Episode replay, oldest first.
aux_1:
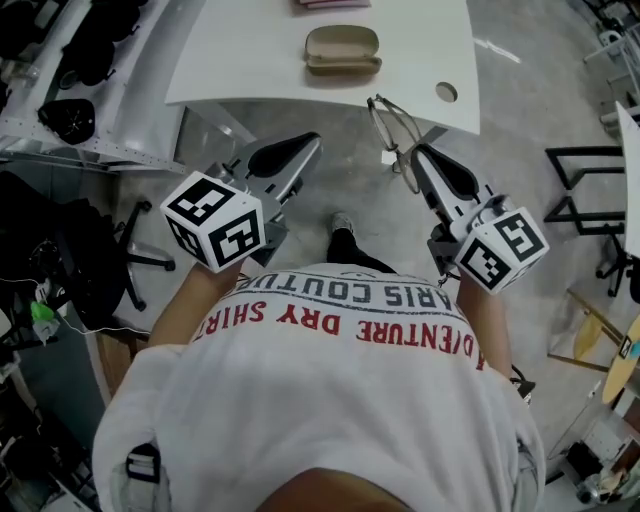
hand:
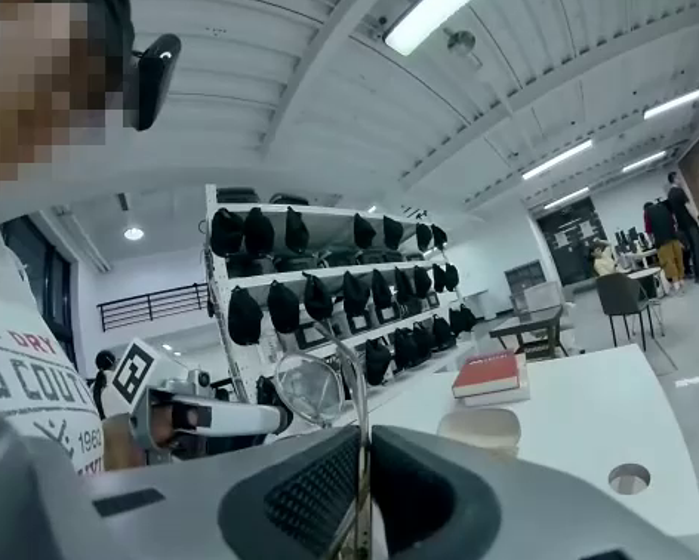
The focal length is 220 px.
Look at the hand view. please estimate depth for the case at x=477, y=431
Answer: The case at x=477, y=431 sits about 0.33 meters away.
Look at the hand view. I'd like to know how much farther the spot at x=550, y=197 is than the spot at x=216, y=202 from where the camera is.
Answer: That's about 2.98 meters.
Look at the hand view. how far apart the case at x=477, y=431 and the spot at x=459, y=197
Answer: Roughly 4.62 meters.
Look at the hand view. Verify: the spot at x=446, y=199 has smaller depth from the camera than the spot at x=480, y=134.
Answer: no
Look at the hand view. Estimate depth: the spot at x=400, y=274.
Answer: I'd say 1.55 meters.
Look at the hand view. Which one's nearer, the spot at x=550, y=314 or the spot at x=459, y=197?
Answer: It looks like the spot at x=550, y=314 is nearer.
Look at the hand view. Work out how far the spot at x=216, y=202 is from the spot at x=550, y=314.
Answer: 2.54 meters
